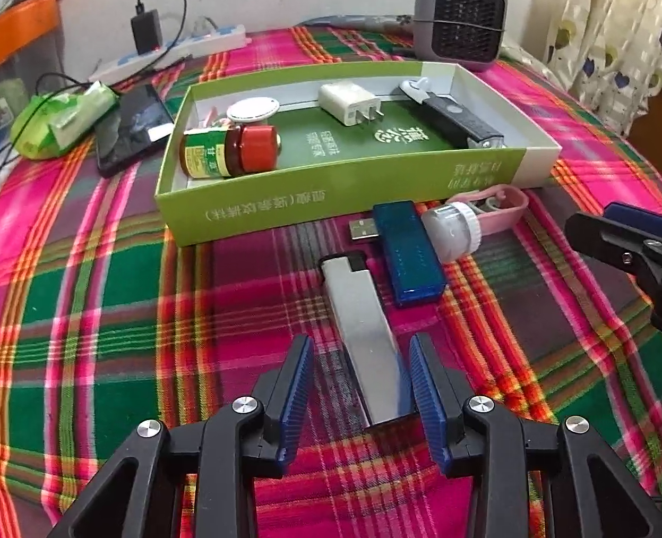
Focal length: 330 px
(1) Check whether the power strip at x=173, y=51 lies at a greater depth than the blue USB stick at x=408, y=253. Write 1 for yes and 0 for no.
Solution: 1
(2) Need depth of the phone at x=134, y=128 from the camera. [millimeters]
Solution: 230
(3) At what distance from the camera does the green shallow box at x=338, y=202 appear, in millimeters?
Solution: 161
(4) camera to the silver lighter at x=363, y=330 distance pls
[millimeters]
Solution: 126
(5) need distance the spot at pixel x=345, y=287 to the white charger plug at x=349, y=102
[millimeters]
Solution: 147
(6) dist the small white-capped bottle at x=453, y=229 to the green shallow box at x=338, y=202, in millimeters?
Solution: 58
